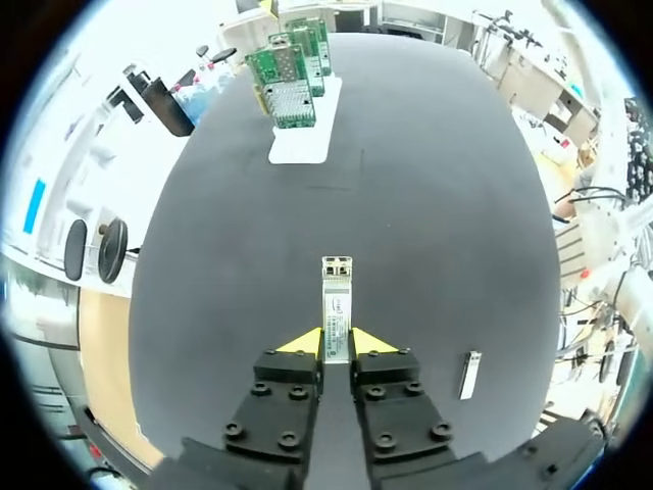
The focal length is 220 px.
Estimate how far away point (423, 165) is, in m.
0.253
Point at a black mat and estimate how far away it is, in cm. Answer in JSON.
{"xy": [429, 204], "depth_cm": 23.6}
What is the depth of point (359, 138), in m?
0.274
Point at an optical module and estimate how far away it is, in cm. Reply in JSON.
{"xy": [337, 301], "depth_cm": 10.3}
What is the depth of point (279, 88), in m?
0.181
